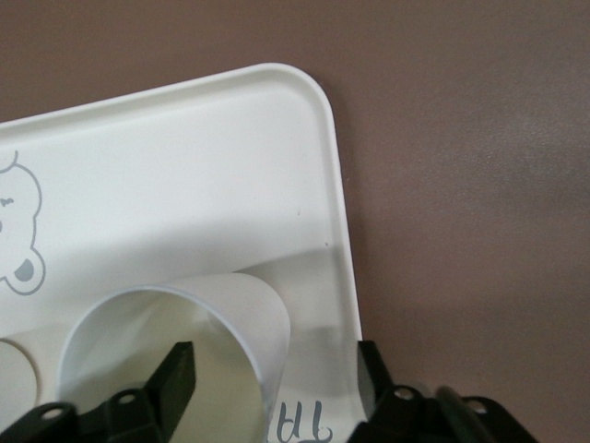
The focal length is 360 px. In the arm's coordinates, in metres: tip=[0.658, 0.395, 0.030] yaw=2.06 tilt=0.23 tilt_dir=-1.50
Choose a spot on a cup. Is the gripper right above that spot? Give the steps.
Cup: at (249, 318)
Where the gripper would land: (281, 341)
Error right in the picture ≈ -0.001 m
Error up in the picture ≈ 0.024 m
Picture right, in the arm's axes = (cos(yaw), sin(yaw)) = (cos(2.06), sin(2.06)) = (-0.470, 0.883)
Picture up, in the arm's axes = (-sin(yaw), cos(yaw)) = (-0.883, -0.470)
Move = error right × picture right + error up × picture up = -0.001 × (-0.470, 0.883) + 0.024 × (-0.883, -0.470) = (-0.021, -0.012) m
Target = tip + move = (0.658, 0.395) + (-0.021, -0.012) = (0.637, 0.383) m
Distance to move = √((-0.021)² + (-0.012)²) = 0.024 m
Lined up (within 0.02 m)? 0.024 ≥ 0.02, so no
